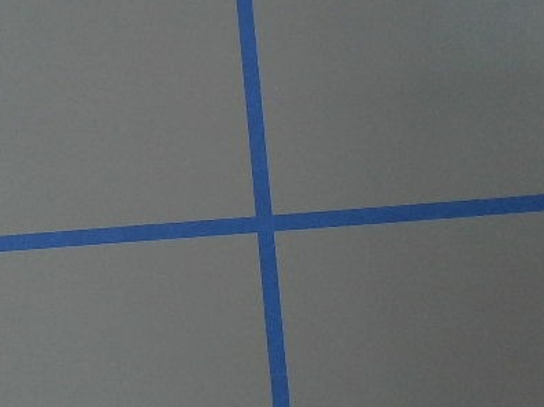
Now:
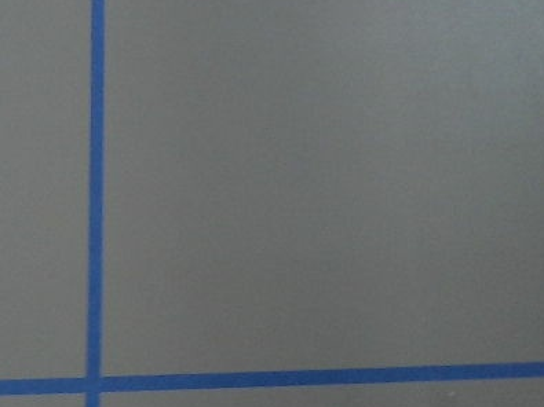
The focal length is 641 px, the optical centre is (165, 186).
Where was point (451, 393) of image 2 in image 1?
out of view
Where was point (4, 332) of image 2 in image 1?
[163, 173]
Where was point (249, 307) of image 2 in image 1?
[436, 131]
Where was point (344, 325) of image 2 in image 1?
out of view
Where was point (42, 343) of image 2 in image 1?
[205, 182]
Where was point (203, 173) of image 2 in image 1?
out of view
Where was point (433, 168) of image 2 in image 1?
out of view
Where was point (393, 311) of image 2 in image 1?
out of view
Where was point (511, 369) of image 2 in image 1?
out of view
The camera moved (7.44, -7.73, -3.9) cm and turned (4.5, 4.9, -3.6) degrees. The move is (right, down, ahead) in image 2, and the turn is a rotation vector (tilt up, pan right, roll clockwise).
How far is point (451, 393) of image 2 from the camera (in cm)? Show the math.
Match in image 1: out of view, so can't triangulate
Depth ≈ 43.9 cm
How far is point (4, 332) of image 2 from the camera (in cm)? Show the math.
Match in image 1: (163, 173)
Lens distortion: small
Corrected for the turn = (163, 173) rotated by (-4.5, -4.9, 3.6) degrees = (107, 222)
Disparity in y = 222 - 332 = -110 px
Pixels from centre = 222 - 186 = 36 px
Depth = (focal length * move down - pixels from centre * move ahead) / disparity = (641 * (-7.73) - 36 * (-3.9)) / (-110) = (-4954.93 - (-140.4)) / (-110) = -4814.53 / (-110) = 43.8 cm
